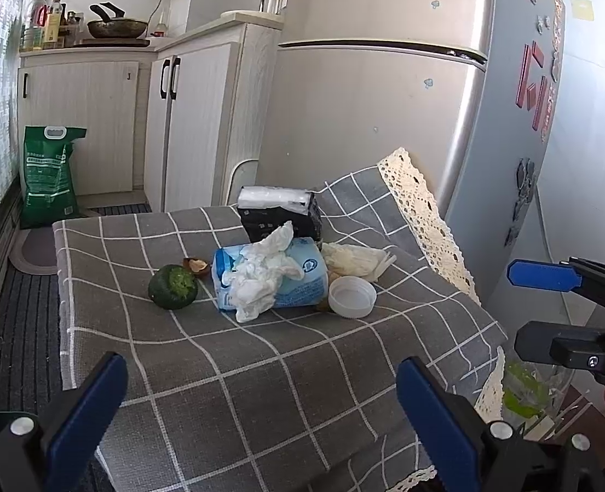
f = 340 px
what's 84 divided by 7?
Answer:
12
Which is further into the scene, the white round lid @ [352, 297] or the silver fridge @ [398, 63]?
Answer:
the silver fridge
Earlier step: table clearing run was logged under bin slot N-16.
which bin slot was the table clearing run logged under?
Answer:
It was logged under bin slot N-16.
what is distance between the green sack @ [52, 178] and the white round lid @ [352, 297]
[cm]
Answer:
approx. 132.4 centimetres
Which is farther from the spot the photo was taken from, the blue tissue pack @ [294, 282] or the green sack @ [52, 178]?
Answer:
the green sack
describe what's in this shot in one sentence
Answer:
A robot's gripper jaws frame a cloth-covered table holding a blue tissue pack, crumpled tissue, a dark green round item and a small white cup or lid, with a fridge and kitchen cabinets behind.
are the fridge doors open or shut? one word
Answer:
Shut
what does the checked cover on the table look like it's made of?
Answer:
woven fabric
